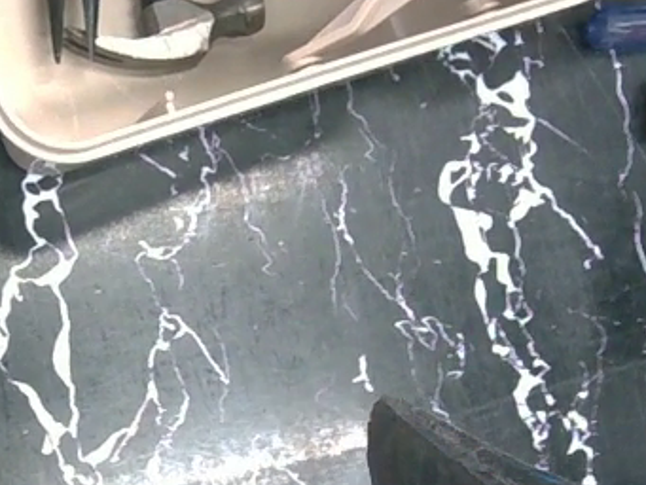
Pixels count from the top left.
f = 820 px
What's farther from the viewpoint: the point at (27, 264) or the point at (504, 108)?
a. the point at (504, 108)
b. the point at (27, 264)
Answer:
a
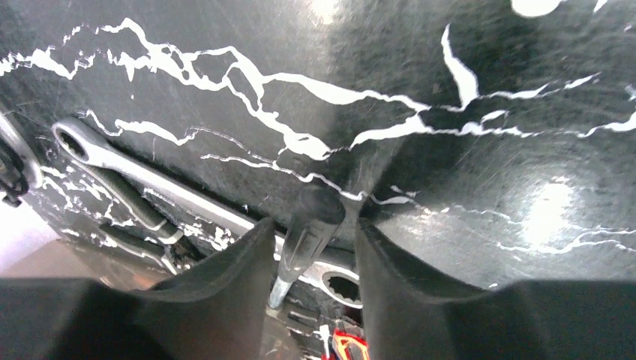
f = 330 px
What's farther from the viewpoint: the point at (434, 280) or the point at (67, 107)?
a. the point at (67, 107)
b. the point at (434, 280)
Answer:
a
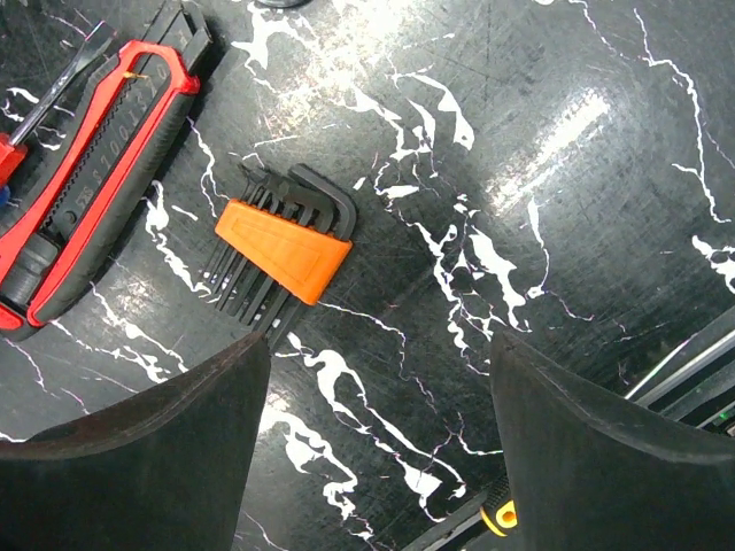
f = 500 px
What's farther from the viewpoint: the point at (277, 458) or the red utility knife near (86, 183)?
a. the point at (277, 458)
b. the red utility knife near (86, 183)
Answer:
a
